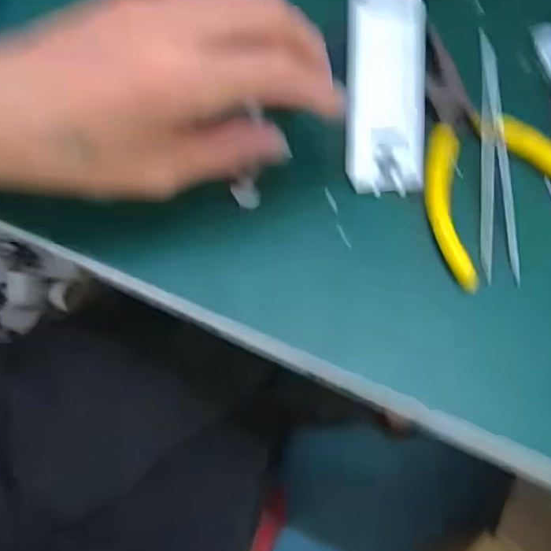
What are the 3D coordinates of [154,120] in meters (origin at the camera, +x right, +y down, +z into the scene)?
(-0.046, -0.059, 0.234)

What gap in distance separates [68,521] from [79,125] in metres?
0.28

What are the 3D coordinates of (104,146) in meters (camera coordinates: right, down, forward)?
(-0.066, -0.049, 0.237)

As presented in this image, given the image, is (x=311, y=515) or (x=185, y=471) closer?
(x=185, y=471)

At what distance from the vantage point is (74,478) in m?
0.41

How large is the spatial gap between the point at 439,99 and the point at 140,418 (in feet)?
0.99

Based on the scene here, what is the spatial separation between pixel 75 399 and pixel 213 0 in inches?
11.71

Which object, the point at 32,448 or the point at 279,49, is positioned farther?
the point at 32,448

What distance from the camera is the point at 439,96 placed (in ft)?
1.01

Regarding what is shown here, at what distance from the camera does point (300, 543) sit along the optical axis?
3.012ft

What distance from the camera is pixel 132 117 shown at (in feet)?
0.75

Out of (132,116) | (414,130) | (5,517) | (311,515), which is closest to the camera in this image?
(132,116)

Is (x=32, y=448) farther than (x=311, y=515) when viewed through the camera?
No

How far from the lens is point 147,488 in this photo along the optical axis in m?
0.41

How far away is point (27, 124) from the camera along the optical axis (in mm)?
232

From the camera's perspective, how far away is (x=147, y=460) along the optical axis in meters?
0.42

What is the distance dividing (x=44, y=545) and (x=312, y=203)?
0.951 feet

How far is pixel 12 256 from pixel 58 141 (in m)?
0.79

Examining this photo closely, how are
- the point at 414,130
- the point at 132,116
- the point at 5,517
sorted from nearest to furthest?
the point at 132,116 → the point at 414,130 → the point at 5,517

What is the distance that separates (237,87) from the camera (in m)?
0.24

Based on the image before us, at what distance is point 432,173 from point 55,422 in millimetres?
312

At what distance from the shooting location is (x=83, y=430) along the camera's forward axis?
0.42m

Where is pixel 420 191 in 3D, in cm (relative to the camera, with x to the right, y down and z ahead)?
(7.4, -4.2, 28.6)
